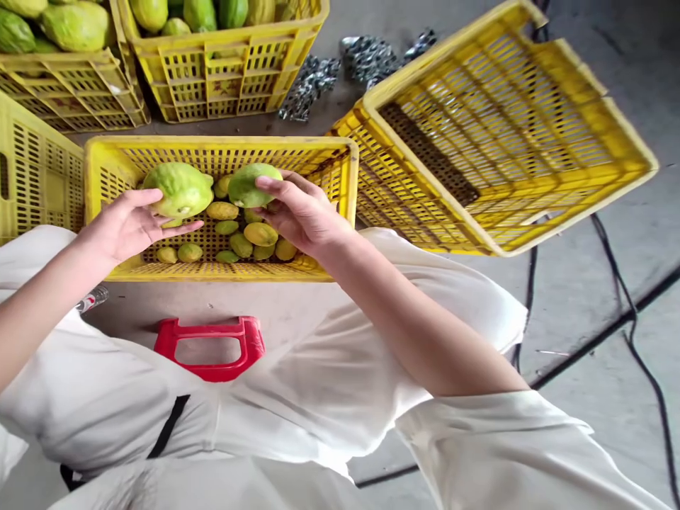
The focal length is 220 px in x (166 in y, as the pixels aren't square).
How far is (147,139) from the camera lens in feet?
0.933

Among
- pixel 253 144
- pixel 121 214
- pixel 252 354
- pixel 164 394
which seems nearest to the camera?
pixel 121 214

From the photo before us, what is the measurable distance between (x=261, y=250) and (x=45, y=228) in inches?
19.49

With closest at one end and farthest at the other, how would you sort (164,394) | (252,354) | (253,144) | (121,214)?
(121,214) → (164,394) → (253,144) → (252,354)

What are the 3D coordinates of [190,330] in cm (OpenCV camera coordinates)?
(-36.4, 28.0, 50.6)

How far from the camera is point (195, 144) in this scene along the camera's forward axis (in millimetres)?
331

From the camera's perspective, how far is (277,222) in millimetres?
262

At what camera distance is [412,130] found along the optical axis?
82.6 cm

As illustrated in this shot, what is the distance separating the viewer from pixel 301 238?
0.817 feet

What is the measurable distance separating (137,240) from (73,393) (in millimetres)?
239

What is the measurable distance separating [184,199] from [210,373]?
47.9 centimetres

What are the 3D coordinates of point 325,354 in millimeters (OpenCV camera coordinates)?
(-16, 175, 328)

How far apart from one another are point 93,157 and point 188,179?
0.317m

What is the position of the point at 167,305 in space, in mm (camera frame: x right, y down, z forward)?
(-475, 212, 535)

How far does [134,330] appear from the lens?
20.17 inches

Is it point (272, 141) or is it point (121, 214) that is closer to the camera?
point (121, 214)

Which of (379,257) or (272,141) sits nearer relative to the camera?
(379,257)

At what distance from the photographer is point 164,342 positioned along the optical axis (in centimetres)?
43.3

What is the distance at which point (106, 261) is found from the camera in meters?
0.141

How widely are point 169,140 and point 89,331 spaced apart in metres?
0.439

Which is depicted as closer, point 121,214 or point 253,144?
point 121,214

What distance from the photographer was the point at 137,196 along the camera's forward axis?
0.132 metres

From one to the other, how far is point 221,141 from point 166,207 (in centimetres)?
28.9
